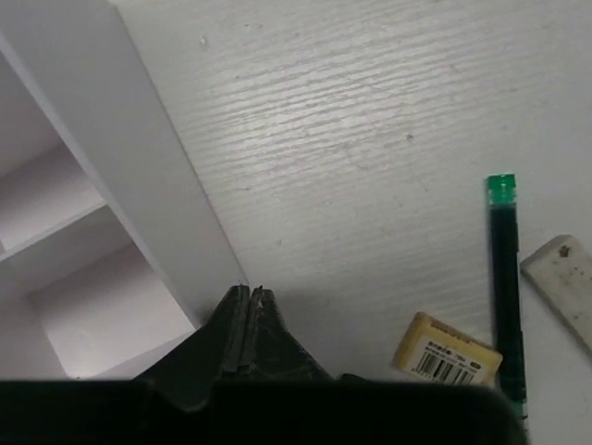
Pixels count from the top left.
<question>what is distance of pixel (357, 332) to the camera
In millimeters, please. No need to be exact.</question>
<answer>197</answer>
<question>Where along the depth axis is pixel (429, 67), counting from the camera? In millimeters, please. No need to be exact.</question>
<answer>191</answer>
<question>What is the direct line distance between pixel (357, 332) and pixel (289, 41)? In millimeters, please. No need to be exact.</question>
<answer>118</answer>
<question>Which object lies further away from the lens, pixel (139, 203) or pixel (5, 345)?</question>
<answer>pixel (5, 345)</answer>
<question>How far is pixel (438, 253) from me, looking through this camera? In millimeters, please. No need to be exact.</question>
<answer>194</answer>
